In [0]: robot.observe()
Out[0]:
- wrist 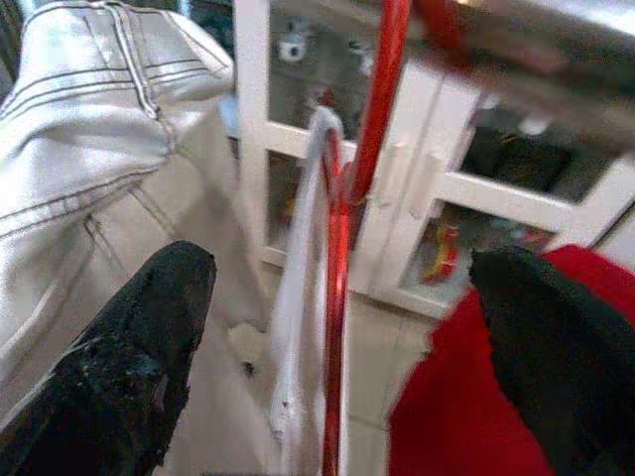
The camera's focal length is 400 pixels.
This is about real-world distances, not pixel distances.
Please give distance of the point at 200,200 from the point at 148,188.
approximately 7.4 cm
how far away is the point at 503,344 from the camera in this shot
approximately 8.7 cm
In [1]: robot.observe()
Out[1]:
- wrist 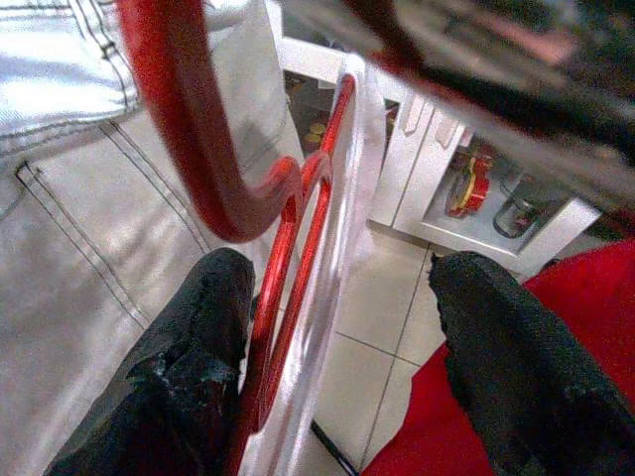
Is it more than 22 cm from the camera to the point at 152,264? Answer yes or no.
yes
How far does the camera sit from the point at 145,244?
approximately 28.2 cm
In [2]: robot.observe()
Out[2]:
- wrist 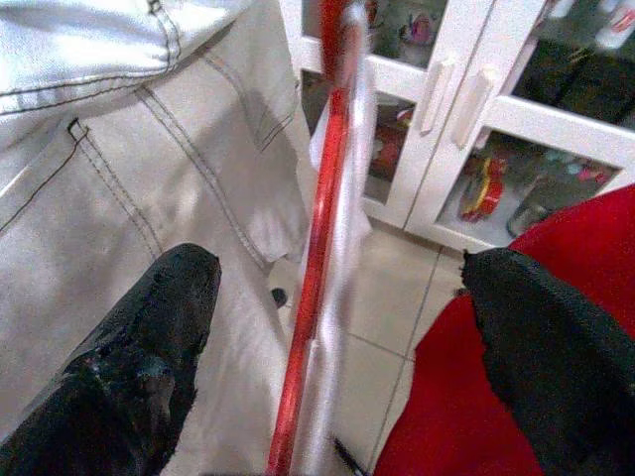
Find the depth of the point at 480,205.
approximately 88.2 cm
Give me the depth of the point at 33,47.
approximately 15.4 cm
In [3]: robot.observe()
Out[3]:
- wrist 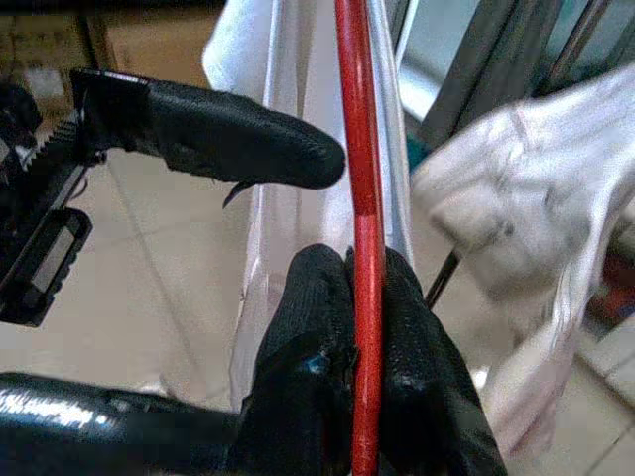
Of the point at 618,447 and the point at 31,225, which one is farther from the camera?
the point at 618,447
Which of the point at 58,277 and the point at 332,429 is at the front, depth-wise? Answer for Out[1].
the point at 58,277
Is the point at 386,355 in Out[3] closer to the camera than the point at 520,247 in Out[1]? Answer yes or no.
yes
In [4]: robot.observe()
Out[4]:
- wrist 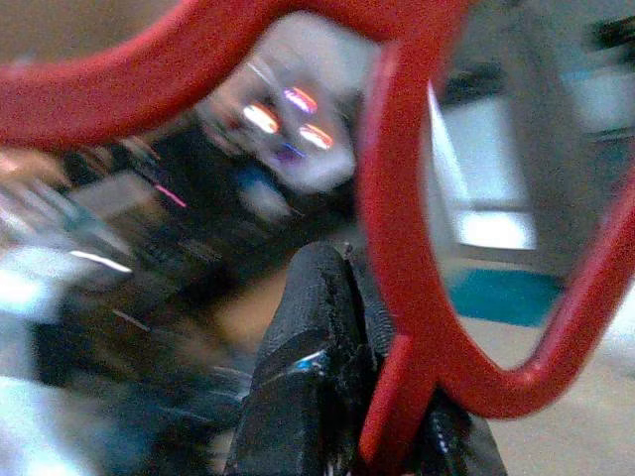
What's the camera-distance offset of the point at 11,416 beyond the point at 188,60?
approximately 9.2 cm
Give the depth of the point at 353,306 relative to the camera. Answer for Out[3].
approximately 6.9 cm
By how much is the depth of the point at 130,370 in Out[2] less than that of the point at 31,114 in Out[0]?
11.0 cm
